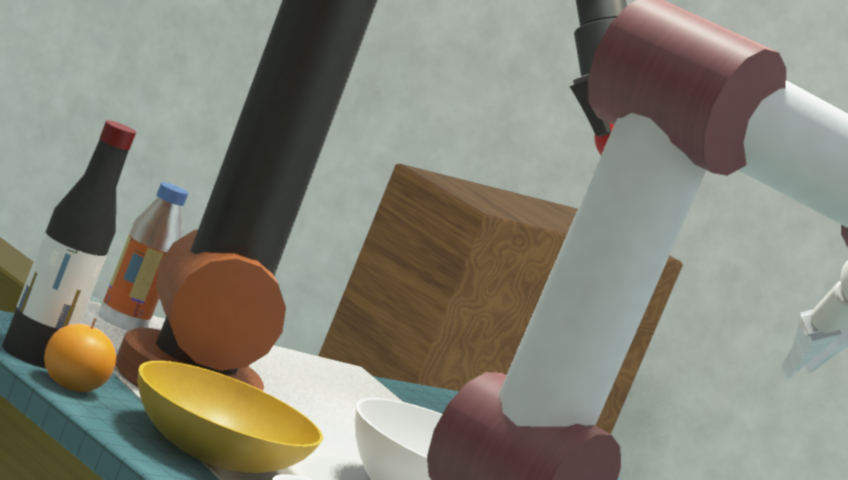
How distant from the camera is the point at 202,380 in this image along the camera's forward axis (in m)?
2.575

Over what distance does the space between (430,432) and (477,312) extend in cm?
194.6

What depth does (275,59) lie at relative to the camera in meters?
2.589

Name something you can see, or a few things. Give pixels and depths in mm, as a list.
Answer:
- bottle [143, 261]: 2799 mm

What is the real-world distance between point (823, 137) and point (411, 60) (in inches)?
145.86

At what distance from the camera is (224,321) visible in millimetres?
2606

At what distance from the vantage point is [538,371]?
213.2 cm

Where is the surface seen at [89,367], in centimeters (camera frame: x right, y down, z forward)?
(-29.9, 11.4, 250.3)

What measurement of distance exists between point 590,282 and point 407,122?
3.717 metres

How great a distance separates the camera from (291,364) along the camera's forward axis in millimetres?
2948

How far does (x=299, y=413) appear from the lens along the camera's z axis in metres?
2.560

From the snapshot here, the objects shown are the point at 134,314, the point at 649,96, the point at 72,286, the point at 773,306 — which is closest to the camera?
the point at 649,96

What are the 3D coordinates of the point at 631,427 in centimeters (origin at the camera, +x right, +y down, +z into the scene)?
(42.3, 38.2, 570.5)

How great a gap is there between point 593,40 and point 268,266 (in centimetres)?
38.3

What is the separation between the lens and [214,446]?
2.426m

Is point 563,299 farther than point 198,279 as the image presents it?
No

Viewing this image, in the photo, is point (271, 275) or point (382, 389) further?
point (382, 389)

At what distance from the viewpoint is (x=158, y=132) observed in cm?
599.3
